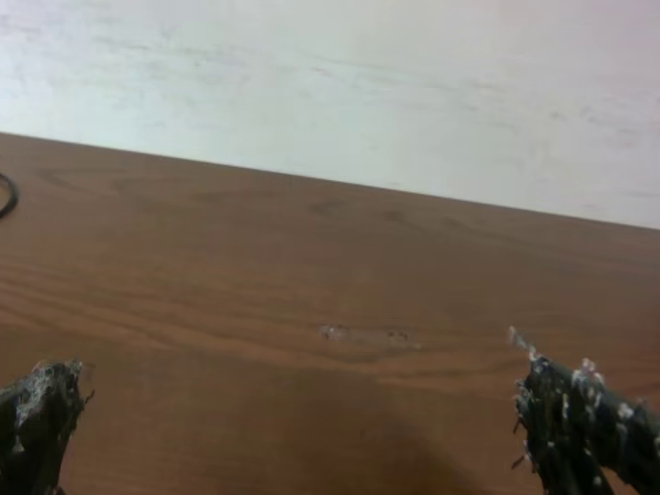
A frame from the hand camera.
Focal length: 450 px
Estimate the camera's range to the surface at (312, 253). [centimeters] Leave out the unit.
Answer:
44.3
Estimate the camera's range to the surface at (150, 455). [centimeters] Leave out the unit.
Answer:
24.3
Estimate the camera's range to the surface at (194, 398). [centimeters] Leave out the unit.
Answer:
28.0
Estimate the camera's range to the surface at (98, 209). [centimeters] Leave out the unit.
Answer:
44.8
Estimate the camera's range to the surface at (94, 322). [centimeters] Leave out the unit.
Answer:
31.8
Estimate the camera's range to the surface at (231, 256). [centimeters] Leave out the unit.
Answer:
41.8
